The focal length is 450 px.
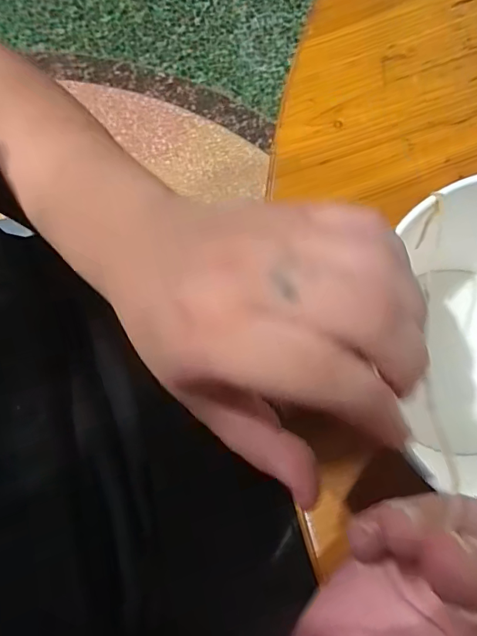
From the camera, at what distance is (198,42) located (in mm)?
1252

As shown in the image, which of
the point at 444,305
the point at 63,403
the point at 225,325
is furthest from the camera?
the point at 444,305

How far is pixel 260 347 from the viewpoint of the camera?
14.7 cm

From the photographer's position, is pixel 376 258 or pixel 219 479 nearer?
pixel 376 258

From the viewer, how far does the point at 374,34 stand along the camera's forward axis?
14.03 inches

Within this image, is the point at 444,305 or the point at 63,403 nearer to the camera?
the point at 63,403

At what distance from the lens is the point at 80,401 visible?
281 millimetres

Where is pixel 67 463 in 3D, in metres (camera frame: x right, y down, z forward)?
(-0.093, 0.080, 0.283)

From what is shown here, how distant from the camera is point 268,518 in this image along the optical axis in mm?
276

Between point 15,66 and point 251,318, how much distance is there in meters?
0.283

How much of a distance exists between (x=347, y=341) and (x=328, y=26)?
0.348 meters

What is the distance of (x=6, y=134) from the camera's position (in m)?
0.280

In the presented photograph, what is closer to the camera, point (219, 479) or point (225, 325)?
point (225, 325)

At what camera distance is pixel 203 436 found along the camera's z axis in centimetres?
29.0

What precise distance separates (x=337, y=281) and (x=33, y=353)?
189 mm

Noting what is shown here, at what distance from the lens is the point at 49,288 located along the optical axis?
0.836 ft

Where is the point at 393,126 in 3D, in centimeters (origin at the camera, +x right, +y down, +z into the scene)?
(13.0, -16.0, 34.3)

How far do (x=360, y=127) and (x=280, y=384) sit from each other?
285 mm

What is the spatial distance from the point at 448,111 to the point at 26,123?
0.311 meters

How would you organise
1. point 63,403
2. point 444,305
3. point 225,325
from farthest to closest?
point 444,305 > point 63,403 > point 225,325

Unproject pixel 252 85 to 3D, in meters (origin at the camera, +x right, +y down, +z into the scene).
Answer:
(0.048, -0.653, 1.200)

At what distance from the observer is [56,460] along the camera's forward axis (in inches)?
11.09

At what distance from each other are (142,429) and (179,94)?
1.184 meters
